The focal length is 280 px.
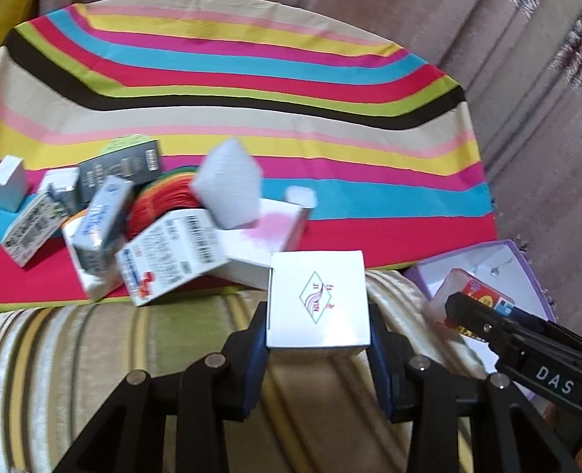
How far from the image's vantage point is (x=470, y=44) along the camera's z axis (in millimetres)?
483

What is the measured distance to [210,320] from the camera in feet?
0.507

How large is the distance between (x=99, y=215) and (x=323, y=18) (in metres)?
0.668

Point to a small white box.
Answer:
[7, 181]

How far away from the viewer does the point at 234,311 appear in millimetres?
166

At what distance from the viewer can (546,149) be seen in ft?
2.115

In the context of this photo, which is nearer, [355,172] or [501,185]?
[355,172]

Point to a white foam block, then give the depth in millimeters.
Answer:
(228,188), 185 millimeters

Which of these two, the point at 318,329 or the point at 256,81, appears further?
the point at 256,81

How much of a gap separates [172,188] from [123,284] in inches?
3.43

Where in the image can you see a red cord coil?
[159,201]

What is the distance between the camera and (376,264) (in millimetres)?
279

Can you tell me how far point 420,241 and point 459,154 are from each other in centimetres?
27.7

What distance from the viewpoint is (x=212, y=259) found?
0.159m

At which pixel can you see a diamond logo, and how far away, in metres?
(318,304), 0.101 metres

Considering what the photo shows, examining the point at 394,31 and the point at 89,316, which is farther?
the point at 394,31

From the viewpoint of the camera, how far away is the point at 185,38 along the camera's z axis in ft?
1.442

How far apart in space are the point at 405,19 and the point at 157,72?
622 millimetres

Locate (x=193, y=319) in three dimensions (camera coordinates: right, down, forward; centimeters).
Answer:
(-6.0, 5.0, 15.3)

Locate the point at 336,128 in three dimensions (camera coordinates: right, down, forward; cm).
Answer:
(7.5, -18.6, 43.9)

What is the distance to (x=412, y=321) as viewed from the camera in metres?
0.176
